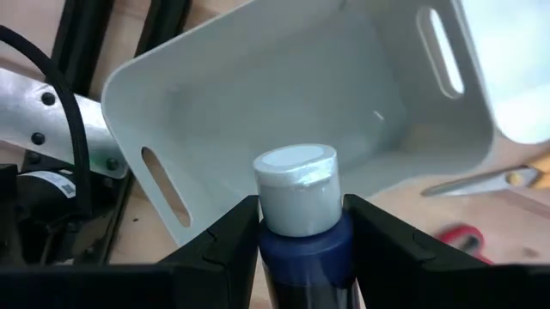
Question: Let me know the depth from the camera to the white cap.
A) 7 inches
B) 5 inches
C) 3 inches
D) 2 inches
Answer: C)

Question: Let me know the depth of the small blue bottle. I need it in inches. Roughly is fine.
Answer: 3 inches

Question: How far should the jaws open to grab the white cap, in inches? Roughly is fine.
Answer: 1 inch

